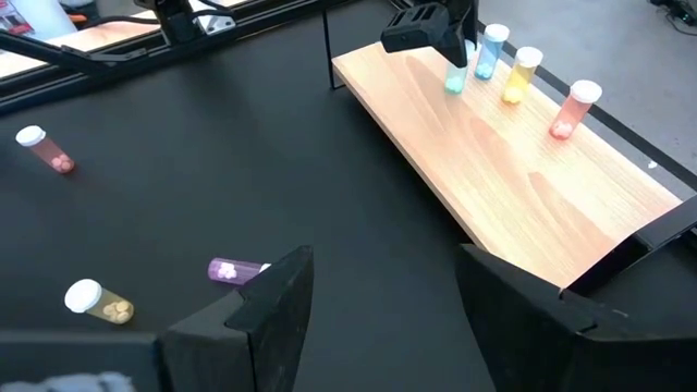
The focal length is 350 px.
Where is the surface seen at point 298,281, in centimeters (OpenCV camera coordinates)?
(-1.2, 2.0, 8.5)

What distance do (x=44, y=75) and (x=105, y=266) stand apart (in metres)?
0.372

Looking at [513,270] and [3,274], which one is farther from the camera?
[3,274]

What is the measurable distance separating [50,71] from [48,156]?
202 mm

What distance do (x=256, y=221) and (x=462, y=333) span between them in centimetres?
24.6

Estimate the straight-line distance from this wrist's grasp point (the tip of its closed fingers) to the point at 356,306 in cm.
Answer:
25.1

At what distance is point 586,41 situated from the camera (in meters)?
1.904

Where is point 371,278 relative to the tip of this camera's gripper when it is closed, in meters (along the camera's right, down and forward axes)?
(0.012, 0.063, 0.249)

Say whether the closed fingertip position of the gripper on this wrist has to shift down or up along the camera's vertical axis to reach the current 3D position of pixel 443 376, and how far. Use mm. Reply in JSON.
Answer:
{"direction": "down", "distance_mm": 137}

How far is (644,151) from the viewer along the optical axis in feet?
4.827

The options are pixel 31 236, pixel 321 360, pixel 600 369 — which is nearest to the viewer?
pixel 600 369

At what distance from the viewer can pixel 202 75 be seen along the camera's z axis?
1.818 feet

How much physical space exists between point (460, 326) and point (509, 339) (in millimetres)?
275

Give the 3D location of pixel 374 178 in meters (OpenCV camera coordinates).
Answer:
(0.029, -0.024, 0.427)

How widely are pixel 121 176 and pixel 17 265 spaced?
141 millimetres

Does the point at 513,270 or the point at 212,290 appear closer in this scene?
the point at 513,270

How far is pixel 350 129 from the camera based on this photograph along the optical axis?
47.4 centimetres

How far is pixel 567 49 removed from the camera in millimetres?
1877

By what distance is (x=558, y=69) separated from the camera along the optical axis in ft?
5.879

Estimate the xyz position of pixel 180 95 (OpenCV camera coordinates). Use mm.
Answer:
(-258, -156, 530)

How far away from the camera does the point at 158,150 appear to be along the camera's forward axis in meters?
0.470

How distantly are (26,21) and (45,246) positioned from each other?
2062 millimetres

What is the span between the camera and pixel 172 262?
37.9 cm

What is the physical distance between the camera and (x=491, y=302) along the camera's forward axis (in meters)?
0.083

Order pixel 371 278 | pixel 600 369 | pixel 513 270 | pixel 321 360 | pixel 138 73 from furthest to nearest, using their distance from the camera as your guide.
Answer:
pixel 138 73 → pixel 371 278 → pixel 321 360 → pixel 513 270 → pixel 600 369

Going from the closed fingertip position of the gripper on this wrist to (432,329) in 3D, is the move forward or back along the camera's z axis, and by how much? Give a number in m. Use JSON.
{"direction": "forward", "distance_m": 0.219}
